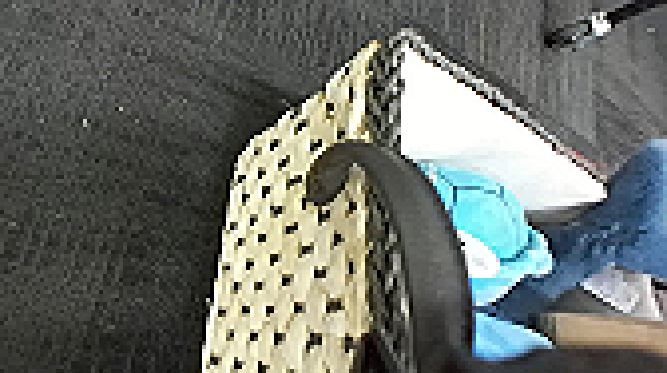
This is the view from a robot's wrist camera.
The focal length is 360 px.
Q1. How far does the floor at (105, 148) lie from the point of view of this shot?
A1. About 28.6 centimeters

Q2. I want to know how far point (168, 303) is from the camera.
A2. About 29.8 centimeters

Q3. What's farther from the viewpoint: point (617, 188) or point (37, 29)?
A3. Point (617, 188)

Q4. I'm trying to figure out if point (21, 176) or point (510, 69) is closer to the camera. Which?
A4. Point (21, 176)

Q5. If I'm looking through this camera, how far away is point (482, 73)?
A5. About 60.7 centimeters

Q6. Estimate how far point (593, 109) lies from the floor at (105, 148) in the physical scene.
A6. About 99.8 centimeters

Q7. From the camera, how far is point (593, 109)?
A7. About 84.3 centimeters

